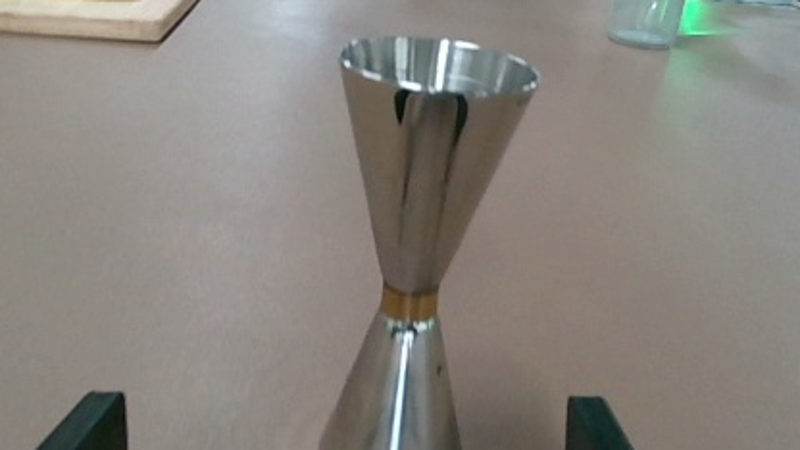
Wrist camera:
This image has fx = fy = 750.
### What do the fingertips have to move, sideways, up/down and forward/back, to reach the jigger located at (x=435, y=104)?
right 1.8cm / up 6.7cm / back 0.4cm

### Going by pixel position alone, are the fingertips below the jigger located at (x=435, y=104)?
yes

